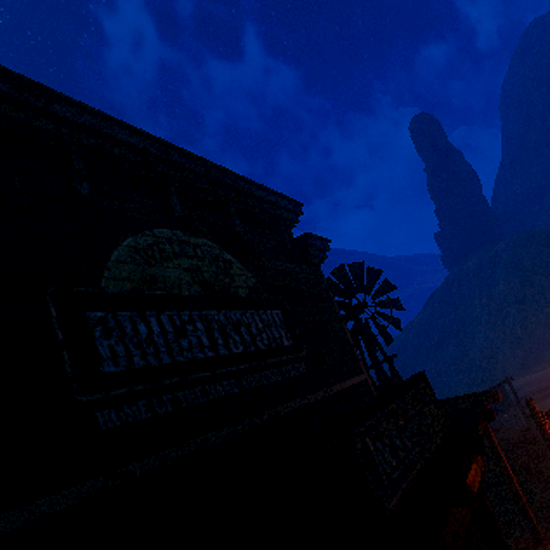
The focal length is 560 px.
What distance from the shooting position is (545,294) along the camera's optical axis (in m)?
51.1

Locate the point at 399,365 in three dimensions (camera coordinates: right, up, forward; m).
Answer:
(17.39, -12.34, 76.95)

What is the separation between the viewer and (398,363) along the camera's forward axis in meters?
78.2

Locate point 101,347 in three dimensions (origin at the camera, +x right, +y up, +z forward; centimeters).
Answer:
(-157, -64, 576)

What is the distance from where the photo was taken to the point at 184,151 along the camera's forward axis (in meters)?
8.27

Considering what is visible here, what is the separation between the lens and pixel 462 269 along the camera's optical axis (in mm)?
74223

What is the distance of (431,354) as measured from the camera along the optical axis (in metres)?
70.5

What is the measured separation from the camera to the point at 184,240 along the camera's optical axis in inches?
313

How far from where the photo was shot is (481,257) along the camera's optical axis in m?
72.1

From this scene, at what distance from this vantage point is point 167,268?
24.0 feet

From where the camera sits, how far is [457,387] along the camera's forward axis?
6057 cm

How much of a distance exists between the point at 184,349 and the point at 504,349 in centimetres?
5222

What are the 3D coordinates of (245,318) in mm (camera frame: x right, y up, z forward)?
(-380, -594, 8450)
